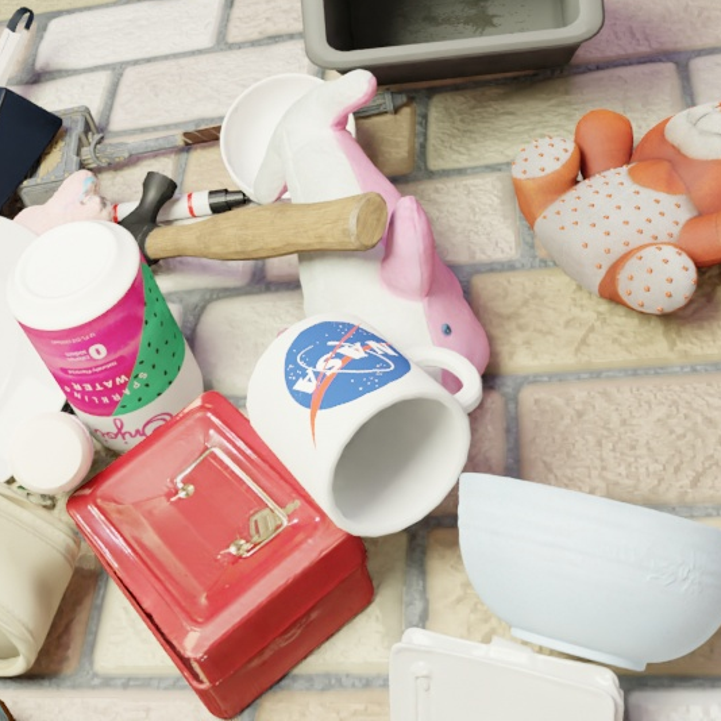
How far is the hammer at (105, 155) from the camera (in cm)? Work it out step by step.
Edges: (19, 194), (408, 96)
Actual span across the line of sight ≈ 33.4 cm
Span in the image = √((408 − 19)² + (194 − 96)²) = 401 px
Focal length ≈ 1240 px
Distance from the camera = focal length × actual span / span in the image = 1240 × 33.4 / 401 = 103.3 cm
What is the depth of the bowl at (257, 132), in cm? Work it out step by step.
Edges: (306, 73), (254, 200)
Actual span across the line of sight ≈ 10.7 cm
Span in the image = √((306 − 254)² + (200 − 73)²) = 137 px
Distance from the camera = focal length × actual span / span in the image = 1240 × 10.7 / 137 = 96.8 cm
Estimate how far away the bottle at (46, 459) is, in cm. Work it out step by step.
Edges: (9, 453), (94, 453)
Actual span across the line of sight ≈ 5.5 cm
Span in the image = 94 − 9 = 85 px
Distance from the camera = focal length × actual span / span in the image = 1240 × 5.5 / 85 = 80.2 cm
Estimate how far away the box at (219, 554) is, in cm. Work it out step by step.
Edges: (140, 441), (310, 654)
Actual span across the line of sight ≈ 16.2 cm
Span in the image = √((310 − 140)² + (654 − 441)²) = 273 px
Distance from the camera = focal length × actual span / span in the image = 1240 × 16.2 / 273 = 73.6 cm
